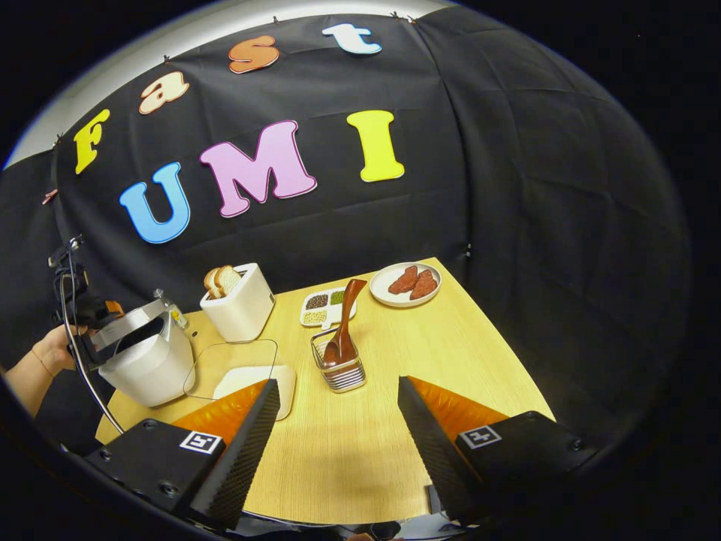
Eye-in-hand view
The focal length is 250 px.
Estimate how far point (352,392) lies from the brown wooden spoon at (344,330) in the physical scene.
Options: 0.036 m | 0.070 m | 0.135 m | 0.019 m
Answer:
0.135 m
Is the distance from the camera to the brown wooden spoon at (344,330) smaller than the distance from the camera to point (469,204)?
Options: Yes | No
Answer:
Yes
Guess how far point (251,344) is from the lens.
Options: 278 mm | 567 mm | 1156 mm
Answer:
567 mm
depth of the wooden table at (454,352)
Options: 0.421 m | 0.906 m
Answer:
0.421 m
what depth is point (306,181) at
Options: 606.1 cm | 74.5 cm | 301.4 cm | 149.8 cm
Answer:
74.5 cm
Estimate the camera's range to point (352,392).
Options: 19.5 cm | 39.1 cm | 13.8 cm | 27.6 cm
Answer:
39.1 cm
